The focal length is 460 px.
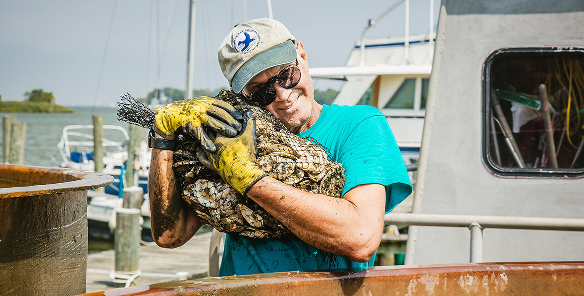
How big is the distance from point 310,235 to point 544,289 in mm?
864

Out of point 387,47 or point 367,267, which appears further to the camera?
point 387,47

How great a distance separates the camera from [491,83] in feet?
10.9

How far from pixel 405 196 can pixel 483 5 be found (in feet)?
7.08

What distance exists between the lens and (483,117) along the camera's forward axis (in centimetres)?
331

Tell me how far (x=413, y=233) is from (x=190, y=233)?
1987mm

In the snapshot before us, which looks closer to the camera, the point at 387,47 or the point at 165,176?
the point at 165,176

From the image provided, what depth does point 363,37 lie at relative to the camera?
31.0 feet

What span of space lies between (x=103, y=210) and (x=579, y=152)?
1134cm

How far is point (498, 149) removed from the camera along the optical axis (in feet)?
10.9

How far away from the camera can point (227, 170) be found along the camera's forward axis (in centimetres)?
150

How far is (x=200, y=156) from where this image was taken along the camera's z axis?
159cm

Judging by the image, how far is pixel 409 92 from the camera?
31.4ft

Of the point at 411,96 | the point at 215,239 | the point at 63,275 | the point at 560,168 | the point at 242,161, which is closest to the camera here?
the point at 242,161

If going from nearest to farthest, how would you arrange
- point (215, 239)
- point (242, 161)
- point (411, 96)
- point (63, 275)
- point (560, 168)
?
1. point (242, 161)
2. point (63, 275)
3. point (215, 239)
4. point (560, 168)
5. point (411, 96)

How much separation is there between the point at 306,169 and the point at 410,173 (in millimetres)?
8143

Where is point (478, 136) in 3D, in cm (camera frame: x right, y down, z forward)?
(132, -8, 330)

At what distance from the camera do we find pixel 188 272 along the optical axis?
7316 millimetres

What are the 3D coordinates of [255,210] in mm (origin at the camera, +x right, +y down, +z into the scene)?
(-121, 208, 1546)

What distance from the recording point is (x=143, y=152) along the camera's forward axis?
1496 centimetres

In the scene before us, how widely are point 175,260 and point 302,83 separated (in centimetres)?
693

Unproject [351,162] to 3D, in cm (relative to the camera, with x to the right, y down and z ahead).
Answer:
(21, 5, 165)

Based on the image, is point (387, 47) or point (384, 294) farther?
point (387, 47)
